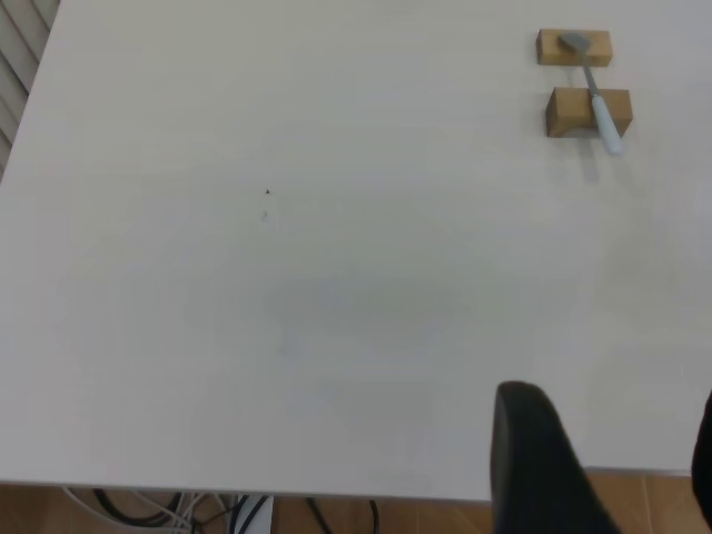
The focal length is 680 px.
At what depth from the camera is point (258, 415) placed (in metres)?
0.476

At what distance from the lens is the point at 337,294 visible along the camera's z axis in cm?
51.6

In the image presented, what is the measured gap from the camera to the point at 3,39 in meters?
0.729

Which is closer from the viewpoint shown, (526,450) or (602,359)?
(526,450)

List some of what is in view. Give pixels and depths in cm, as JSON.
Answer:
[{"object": "blue spoon", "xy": [601, 105], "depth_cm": 54.6}]

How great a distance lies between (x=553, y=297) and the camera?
51.4cm

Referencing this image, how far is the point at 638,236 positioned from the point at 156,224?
380 mm

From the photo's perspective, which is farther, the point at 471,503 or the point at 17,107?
the point at 17,107

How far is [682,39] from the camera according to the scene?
627 millimetres

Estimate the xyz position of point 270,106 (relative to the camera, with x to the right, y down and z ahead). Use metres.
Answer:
(-0.081, -0.148, 0.596)

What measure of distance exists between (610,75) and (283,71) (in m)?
0.290

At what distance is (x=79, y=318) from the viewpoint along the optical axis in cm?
50.9

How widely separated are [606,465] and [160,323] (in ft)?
1.079

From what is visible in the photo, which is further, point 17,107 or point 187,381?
point 17,107

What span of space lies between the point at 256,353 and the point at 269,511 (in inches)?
37.28

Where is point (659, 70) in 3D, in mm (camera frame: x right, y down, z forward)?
(263, -182, 612)

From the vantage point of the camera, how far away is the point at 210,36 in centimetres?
63.2

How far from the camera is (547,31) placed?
614mm
